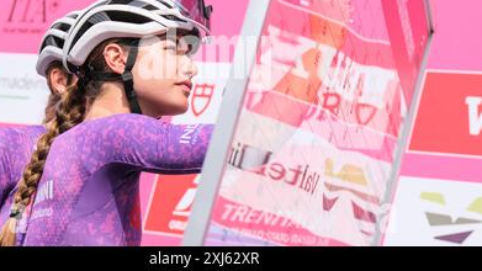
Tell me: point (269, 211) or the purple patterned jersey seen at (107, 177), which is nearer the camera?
Point (269, 211)
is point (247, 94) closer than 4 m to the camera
Yes
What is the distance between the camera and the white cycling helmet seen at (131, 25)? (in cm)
Around 280.6 cm
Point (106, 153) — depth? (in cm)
Around 258.5 cm
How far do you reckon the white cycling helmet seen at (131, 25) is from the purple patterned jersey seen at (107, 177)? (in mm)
Around 345 mm
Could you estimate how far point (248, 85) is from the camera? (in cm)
Around 208.7 cm
